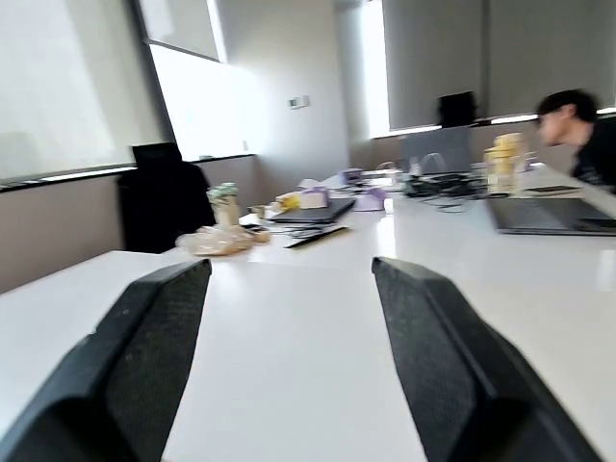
How much farther point [577, 411] is than point [144, 298] from the camera: 15.2 centimeters.
How much farther point [193, 333] is than point [440, 333] from the camera: 2.5 centimeters.
Straight-line distance, point [175, 344] to point [162, 280]: 1.7 centimeters.
